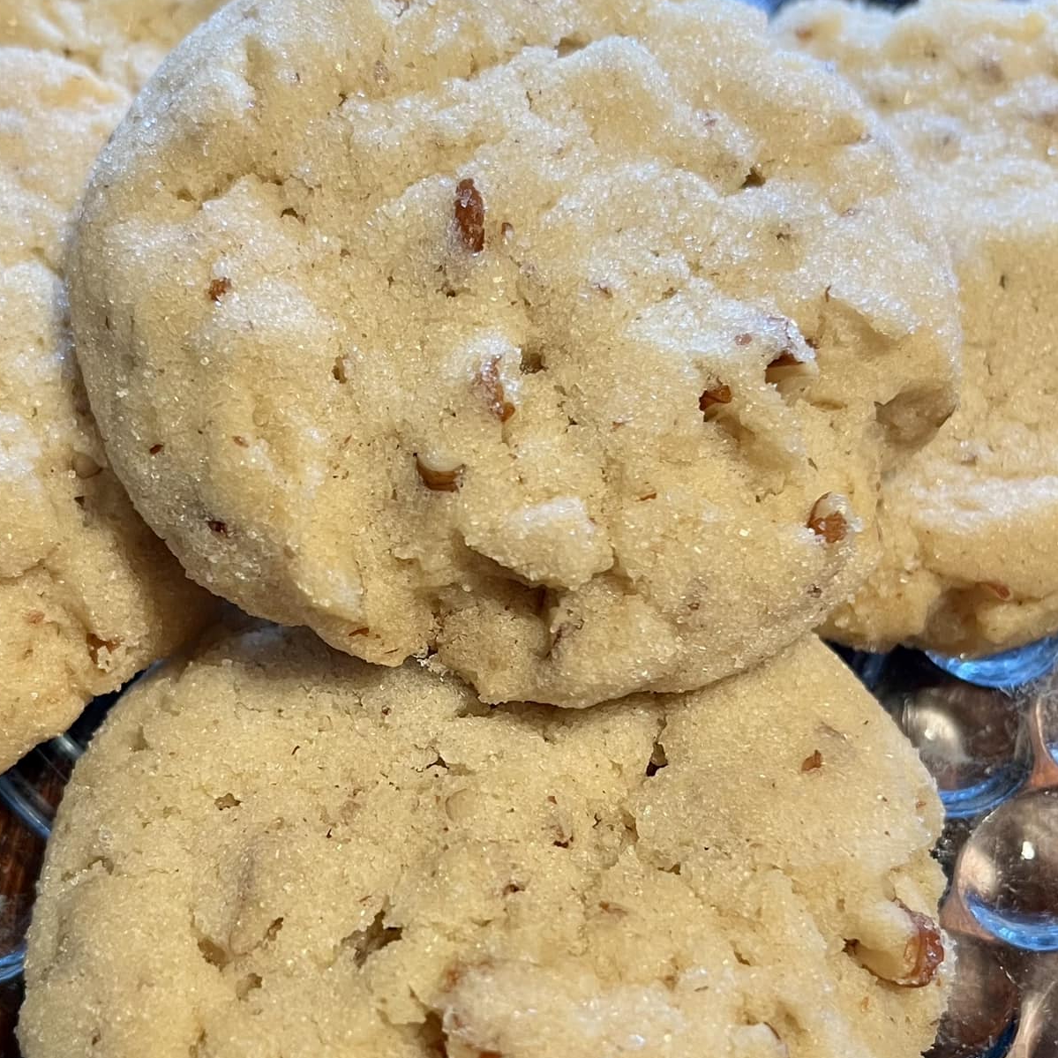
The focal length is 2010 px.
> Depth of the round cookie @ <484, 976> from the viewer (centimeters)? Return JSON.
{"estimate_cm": 14.9}
